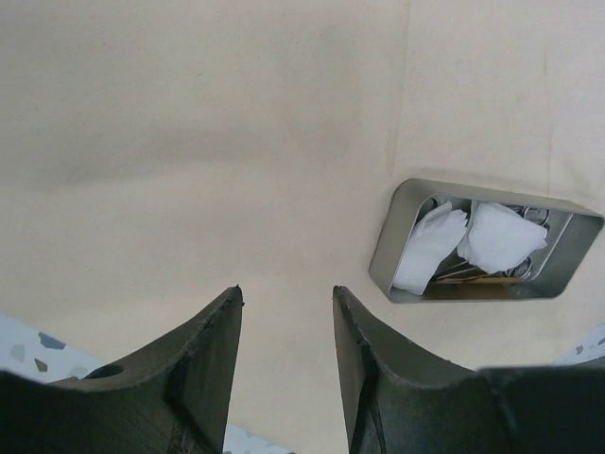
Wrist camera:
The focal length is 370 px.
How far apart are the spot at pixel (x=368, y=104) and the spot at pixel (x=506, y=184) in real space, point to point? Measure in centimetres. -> 14.5 cm.
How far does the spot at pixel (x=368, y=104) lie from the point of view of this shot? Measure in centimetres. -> 22.3 cm.
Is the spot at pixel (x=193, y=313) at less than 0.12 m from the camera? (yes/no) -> No.
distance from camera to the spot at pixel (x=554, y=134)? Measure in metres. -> 0.284 m.
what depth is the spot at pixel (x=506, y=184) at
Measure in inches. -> 11.5 in.
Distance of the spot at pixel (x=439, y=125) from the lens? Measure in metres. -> 0.246 m.
